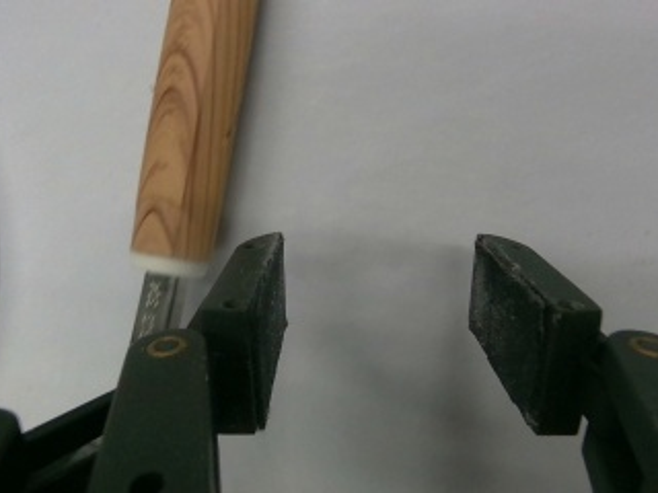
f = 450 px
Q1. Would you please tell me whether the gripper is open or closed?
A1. It is open.

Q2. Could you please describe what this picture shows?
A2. A black two-fingered gripper is held over a plain pale surface, with a wooden-handled tool that has a white collar and a metal shaft lying at the left, partly hidden behind one finger.

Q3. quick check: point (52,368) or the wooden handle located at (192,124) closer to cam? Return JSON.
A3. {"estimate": "wooden handle located at (192,124)"}

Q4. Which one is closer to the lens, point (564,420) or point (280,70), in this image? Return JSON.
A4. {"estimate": "point (564,420)"}

